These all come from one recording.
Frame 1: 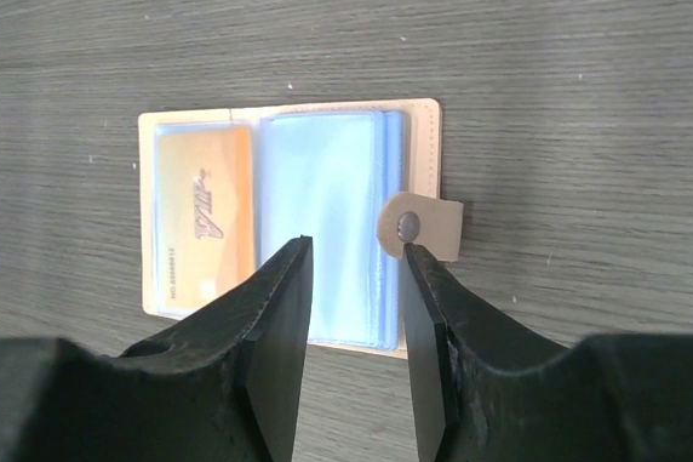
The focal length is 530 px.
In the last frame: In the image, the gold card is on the left.
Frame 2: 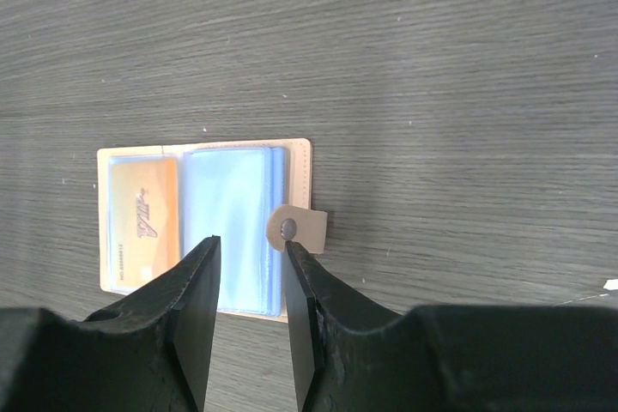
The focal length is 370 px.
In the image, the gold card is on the left.
